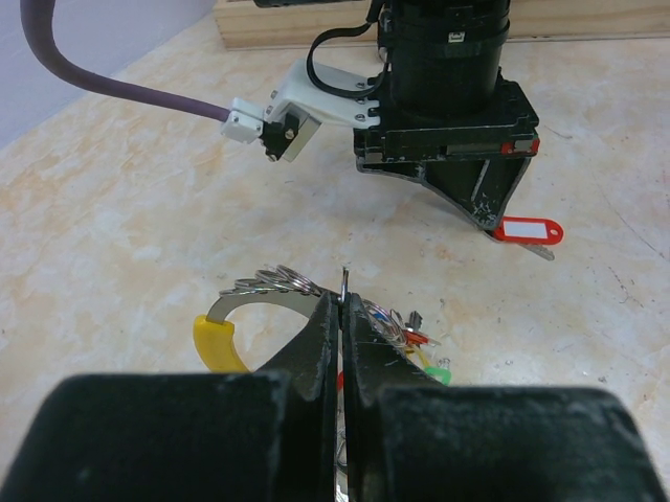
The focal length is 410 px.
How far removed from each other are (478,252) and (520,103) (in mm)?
110

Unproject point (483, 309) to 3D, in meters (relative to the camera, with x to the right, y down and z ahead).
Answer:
(0.095, 0.038, 0.272)

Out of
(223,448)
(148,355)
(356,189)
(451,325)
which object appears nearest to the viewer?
(223,448)

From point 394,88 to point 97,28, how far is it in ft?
1.541

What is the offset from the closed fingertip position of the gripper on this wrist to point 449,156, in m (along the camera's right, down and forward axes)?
(0.061, -0.073, 0.081)

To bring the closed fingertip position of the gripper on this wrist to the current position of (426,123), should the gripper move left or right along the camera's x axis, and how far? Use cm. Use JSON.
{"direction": "right", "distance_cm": 4.5}

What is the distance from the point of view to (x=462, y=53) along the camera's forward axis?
0.634 ft

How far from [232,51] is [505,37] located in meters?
0.416

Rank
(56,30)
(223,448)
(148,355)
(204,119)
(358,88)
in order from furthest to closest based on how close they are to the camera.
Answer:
(56,30) > (204,119) > (148,355) > (358,88) > (223,448)

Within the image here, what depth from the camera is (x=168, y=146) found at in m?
0.425

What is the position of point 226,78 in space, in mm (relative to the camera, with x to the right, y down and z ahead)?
(-135, -206, 484)

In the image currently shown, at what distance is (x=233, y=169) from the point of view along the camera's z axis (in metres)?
0.388

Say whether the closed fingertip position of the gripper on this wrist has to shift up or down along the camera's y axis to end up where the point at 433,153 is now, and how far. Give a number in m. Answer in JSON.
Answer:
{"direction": "up", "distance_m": 0.075}

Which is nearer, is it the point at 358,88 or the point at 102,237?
the point at 358,88

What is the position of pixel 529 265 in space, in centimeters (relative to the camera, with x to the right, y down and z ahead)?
(13.2, 0.9, 28.5)

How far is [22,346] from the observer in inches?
12.15

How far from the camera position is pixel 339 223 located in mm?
332

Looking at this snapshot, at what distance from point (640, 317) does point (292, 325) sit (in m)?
0.223

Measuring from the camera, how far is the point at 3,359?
1.000 ft

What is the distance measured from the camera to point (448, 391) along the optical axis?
1.33 inches

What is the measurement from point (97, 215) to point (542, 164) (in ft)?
1.310

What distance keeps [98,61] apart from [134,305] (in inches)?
15.01

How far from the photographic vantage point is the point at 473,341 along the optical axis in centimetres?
26.0

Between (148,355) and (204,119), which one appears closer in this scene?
(148,355)

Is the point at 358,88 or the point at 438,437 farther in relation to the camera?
the point at 358,88

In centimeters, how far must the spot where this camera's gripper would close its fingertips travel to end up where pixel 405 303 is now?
14.1

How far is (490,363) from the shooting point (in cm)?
25.1
